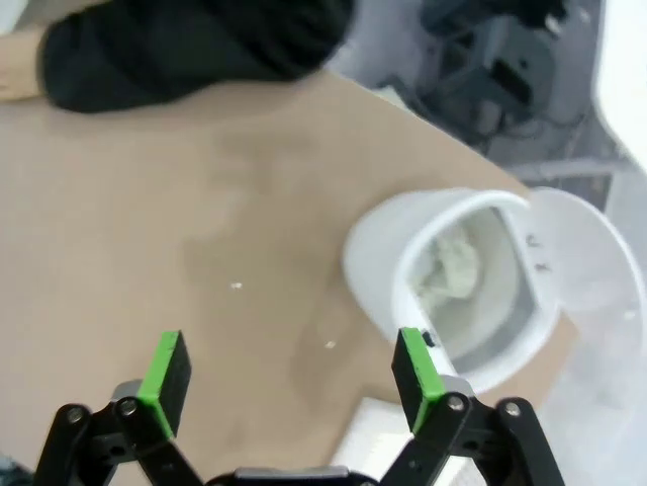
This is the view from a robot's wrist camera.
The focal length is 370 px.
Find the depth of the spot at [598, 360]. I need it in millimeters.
1138 millimetres

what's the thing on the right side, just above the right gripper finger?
It's a white bin with its lid flipped open and some crumpled white stuff inside.

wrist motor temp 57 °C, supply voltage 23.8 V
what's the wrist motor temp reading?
57 °C

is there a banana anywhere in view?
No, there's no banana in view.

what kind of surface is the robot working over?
A plain tan tabletop with a few small white scraps on it.

